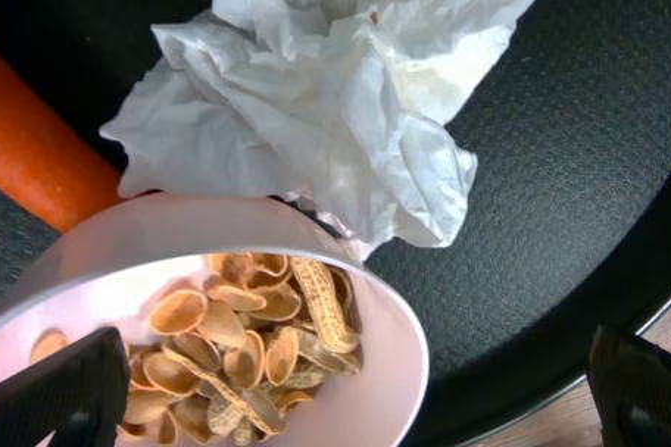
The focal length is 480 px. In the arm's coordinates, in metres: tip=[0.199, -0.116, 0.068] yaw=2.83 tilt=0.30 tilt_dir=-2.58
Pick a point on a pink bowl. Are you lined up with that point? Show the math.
Pink bowl: pixel (114, 258)
Spot straight below the gripper: (326, 257)
Gap right in the image ≈ -0.049 m
Gap up in the image ≈ 0.017 m
Image right, in the arm's axes = (cos(yaw), sin(yaw)) = (cos(2.83), sin(2.83)) = (-0.952, 0.307)
Image up, in the arm's axes = (-sin(yaw), cos(yaw)) = (-0.307, -0.952)
Move = gap right × image right + gap up × image up = -0.049 × (-0.952, 0.307) + 0.017 × (-0.307, -0.952) = (0.041, -0.031) m
New position = tip + move = (0.199, -0.116) + (0.041, -0.031) = (0.240, -0.147) m
Length of the move = √(0.041² + (-0.031)²) = 0.051 m
Lined up (within 0.02 m)? 0.051 ≥ 0.02, so no
